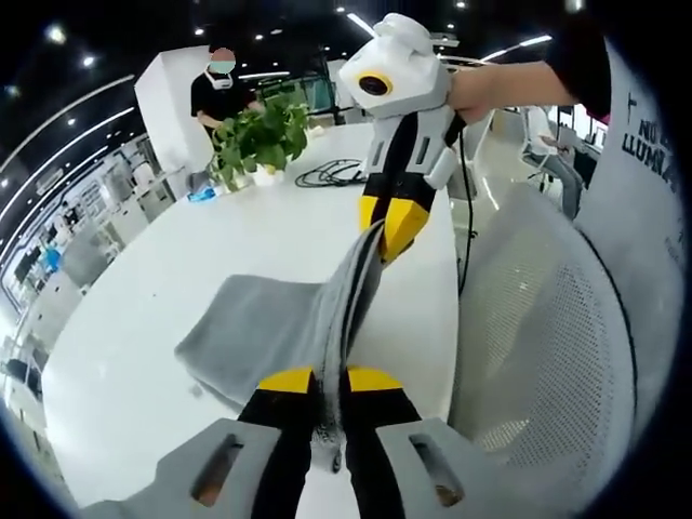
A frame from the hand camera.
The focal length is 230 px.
What distance is the potted plant from the camera at? Tell me briefly.
Answer: Maybe 55.4 cm.
Where in the image do you see a grey towel, and how far from the camera (in centimetres)?
Answer: column 270, row 324, 29.4 cm
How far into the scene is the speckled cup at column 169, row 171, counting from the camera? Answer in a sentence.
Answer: I don't see the speckled cup anywhere in the frame.
distance from camera to point column 358, row 391? Tell me briefly.
Answer: About 8.0 cm from the camera.
The person at column 222, row 87 — depth? Tell me briefly.
Answer: Close to 111.1 cm.
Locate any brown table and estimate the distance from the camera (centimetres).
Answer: I don't see any brown table in this image.
